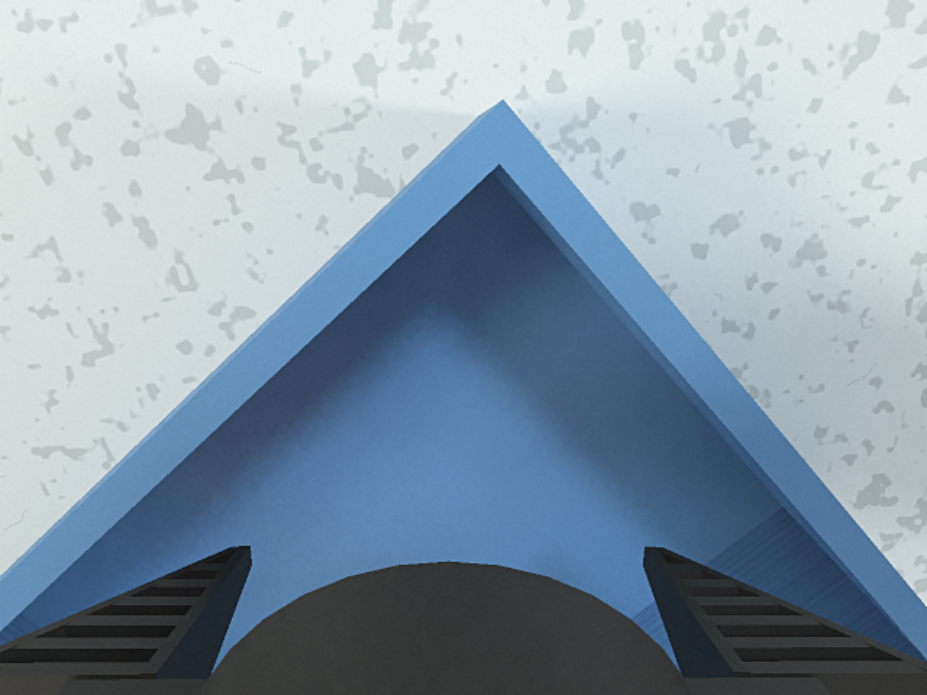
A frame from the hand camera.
Q: To point the jaws dead-on at the spot at pixel (601, 384), how much should they move horizontally and vertically in the gripper's frame (meters)? Round it. Use a full sentence.
A: Pointing the fingers straight at the spot at pixel (601, 384) calls for a shift of 0.05 m to the right and 0.01 m up.
Q: To point the jaws dead-on at the spot at pixel (180, 167), how much should they move horizontally and vertically in the gripper's frame (meters)? Round it. Use a full sentence.
A: Pointing the fingers straight at the spot at pixel (180, 167) calls for a shift of 0.08 m to the left and 0.08 m up.
Q: To point the jaws dead-on at the spot at pixel (779, 325), how much should they move horizontally and vertically in the gripper's frame (meters)? Round it. Use a full sentence.
A: Pointing the fingers straight at the spot at pixel (779, 325) calls for a shift of 0.11 m to the right and 0.03 m up.
Q: Is the gripper going to be short of the bin at pixel (471, 429) even after moving 0.14 m in the direction it points?
A: no
Q: the depth at the spot at pixel (601, 384) (meters)? Round it. Use a full sentence.
A: The spot at pixel (601, 384) lies at roughly 0.21 m from the camera.
